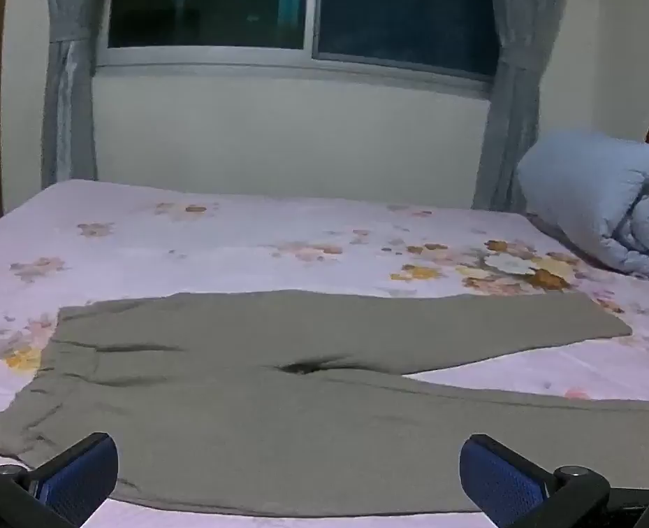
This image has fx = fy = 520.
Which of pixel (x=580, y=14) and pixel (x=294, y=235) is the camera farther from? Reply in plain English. Pixel (x=580, y=14) is the farther one.
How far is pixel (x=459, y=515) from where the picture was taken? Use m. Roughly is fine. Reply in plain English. About 0.4 metres.
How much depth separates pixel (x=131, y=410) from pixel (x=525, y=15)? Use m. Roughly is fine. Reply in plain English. 1.4 metres farther.
